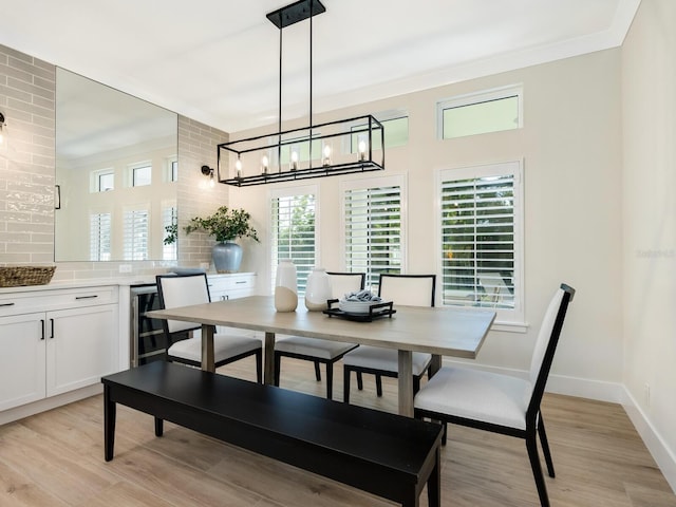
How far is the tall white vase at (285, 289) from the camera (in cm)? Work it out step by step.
Endpoints: (285, 259), (285, 312)
Actual size ~ 36.6 cm
Size in the image = 312 - 259 = 53 px
Focal length ~ 360 px
Depth = focal length * actual size / size in the image = 360 * 36.6 / 53 = 248.6 cm
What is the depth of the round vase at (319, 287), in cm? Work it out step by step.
Endpoints: (318, 268), (318, 311)
Actual size ~ 30.1 cm
Size in the image = 311 - 268 = 43 px
Depth = focal length * actual size / size in the image = 360 * 30.1 / 43 = 252.0 cm
